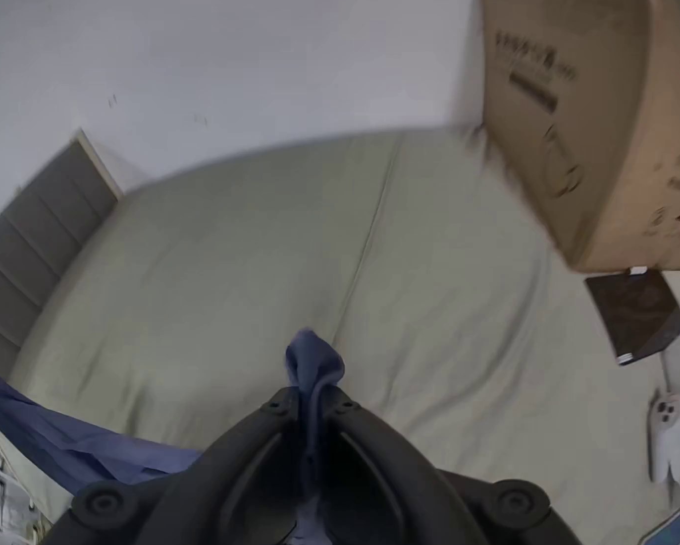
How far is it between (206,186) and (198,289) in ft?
1.42

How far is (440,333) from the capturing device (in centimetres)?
37.0

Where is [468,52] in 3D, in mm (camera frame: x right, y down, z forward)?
(389, -618, 594)

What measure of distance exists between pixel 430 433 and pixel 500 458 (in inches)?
3.80

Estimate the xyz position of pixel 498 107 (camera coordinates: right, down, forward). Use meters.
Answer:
(0.441, -0.436, 0.604)

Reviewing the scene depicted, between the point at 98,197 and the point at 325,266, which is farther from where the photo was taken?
the point at 98,197

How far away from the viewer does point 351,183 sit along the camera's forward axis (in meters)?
0.63

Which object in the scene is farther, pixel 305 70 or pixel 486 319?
pixel 305 70

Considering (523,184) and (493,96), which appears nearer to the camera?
(523,184)

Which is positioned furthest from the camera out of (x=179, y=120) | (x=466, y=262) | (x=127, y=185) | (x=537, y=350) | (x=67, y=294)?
(x=127, y=185)

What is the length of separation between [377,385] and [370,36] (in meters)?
0.83

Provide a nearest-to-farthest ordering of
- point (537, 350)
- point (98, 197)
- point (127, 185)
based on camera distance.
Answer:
1. point (537, 350)
2. point (98, 197)
3. point (127, 185)

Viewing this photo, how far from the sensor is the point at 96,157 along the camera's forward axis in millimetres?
846

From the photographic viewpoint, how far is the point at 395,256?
468mm

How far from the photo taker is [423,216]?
1.706ft

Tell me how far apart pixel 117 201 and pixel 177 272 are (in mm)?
820

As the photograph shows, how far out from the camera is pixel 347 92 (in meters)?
0.74

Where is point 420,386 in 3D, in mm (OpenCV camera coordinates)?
(104, 141, 329)

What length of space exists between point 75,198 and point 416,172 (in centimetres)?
123.7

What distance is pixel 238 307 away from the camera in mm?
453

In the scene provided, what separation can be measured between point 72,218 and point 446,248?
4.150 ft

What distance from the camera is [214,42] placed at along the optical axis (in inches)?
23.43

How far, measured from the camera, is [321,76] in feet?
2.29
